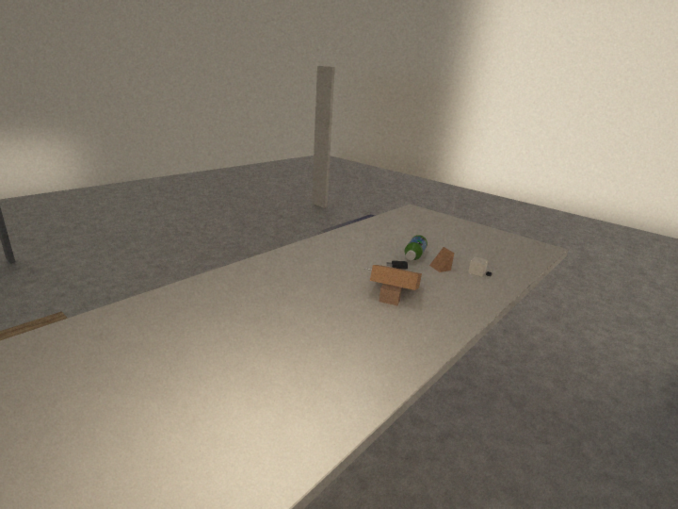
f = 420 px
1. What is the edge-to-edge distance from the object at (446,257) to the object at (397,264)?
7.8 centimetres
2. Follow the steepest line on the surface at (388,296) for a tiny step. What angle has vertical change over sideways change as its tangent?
90 deg
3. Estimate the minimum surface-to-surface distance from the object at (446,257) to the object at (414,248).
4.0 centimetres
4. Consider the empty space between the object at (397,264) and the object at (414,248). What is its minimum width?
1.6 centimetres
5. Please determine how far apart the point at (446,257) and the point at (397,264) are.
15.7 centimetres
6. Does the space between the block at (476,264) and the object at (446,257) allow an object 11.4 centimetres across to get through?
No
